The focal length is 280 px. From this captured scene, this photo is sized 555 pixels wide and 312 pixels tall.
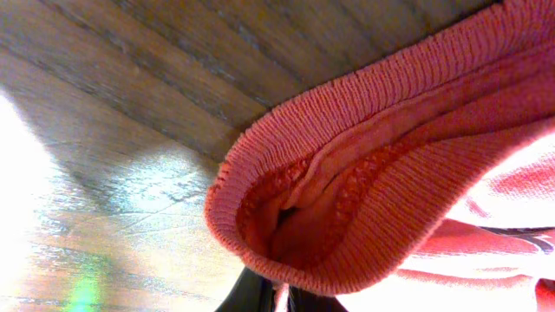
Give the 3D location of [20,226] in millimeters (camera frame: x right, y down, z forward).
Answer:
(-60, 16, 64)

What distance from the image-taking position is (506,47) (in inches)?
2.14

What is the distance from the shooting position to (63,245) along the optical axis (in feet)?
0.24

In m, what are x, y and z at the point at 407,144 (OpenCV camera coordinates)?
(0.029, -0.003, 0.063)

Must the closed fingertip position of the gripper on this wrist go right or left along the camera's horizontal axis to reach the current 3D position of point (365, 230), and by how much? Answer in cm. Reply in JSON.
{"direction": "right", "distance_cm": 2.1}

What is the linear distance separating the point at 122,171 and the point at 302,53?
0.146ft

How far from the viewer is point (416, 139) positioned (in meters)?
0.06

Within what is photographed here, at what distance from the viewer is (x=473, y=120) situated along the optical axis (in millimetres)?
60

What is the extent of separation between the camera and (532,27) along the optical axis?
0.05m

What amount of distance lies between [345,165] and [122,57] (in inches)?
1.93

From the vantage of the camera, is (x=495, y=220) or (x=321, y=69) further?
(x=495, y=220)

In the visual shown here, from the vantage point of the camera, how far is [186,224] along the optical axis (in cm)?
7.8

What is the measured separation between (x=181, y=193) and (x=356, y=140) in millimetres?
44

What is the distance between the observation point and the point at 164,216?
7.3 centimetres

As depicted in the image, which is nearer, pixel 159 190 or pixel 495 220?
pixel 159 190

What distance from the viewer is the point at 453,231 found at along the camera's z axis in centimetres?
10.8

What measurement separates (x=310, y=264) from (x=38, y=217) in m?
0.07

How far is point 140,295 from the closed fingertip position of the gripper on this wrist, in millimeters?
52

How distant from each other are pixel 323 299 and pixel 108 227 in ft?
0.18

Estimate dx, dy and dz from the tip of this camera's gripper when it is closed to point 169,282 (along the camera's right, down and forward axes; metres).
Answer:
(-0.038, 0.010, 0.003)

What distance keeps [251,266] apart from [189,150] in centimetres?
3.1

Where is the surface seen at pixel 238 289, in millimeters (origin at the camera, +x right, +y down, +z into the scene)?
(-10, 30, 64)

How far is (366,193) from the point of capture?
0.215ft

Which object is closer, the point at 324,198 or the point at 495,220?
the point at 324,198
